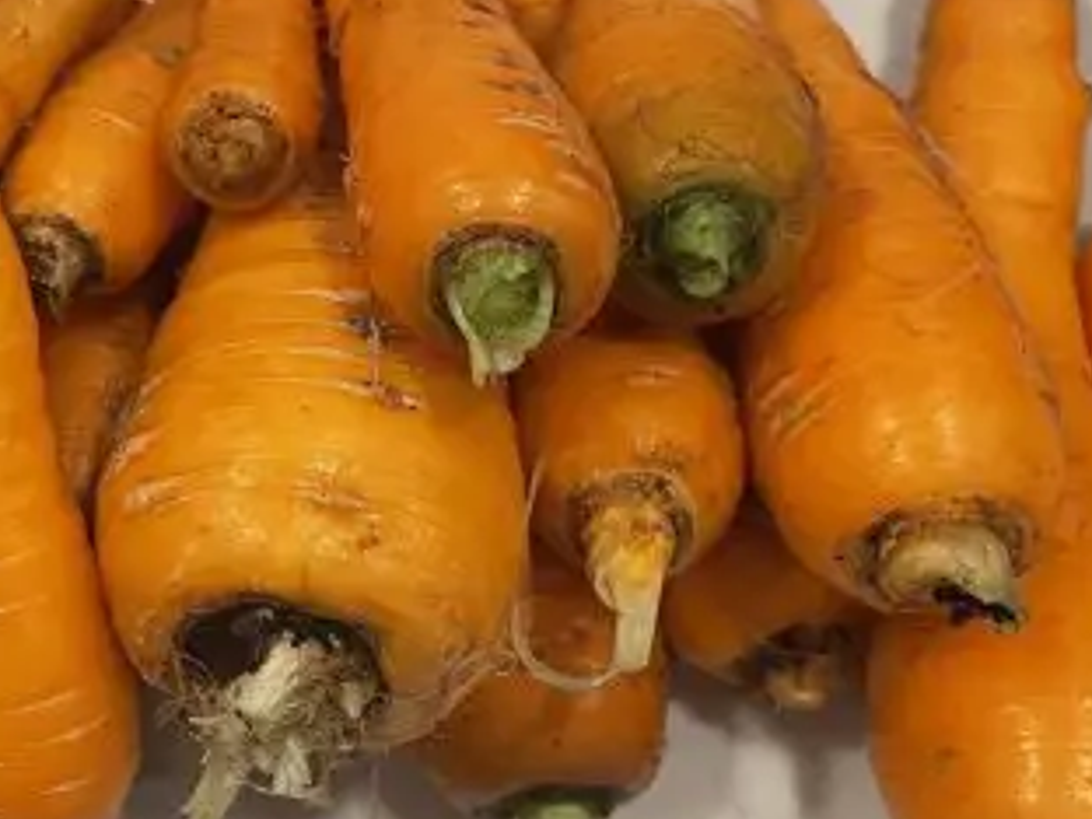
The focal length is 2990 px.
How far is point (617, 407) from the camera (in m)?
0.422
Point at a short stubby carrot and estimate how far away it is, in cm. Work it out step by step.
Location: (306, 512)
Endpoints: (299, 190), (313, 792)
Size in the image = √((313 - 299)² + (792 - 190)²) = 602 px
Actual size ≈ 8.0 cm
Depth = focal length · actual size / size in the image = 2990 · 8.0 / 602 = 39.7 cm
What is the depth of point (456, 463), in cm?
39.9
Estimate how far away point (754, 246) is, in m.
0.413
